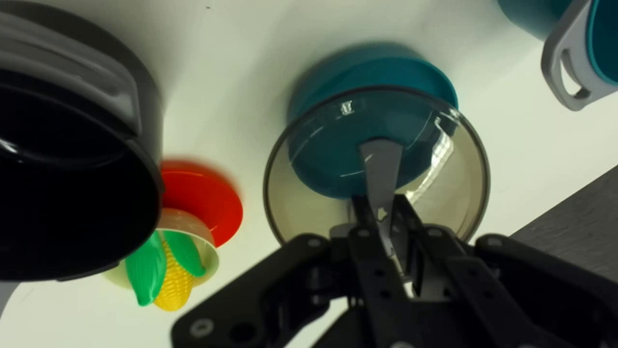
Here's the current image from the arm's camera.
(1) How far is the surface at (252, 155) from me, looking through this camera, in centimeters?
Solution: 25.4 cm
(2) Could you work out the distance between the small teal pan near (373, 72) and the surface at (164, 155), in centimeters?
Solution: 14.6 cm
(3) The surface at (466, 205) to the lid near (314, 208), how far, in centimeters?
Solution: 8.1 cm
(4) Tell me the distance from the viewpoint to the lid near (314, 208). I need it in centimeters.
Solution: 19.3 cm
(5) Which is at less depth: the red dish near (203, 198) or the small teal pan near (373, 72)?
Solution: the small teal pan
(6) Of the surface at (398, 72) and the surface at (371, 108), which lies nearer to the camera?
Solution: the surface at (371, 108)
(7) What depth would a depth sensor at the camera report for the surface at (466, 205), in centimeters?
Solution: 18.8 cm
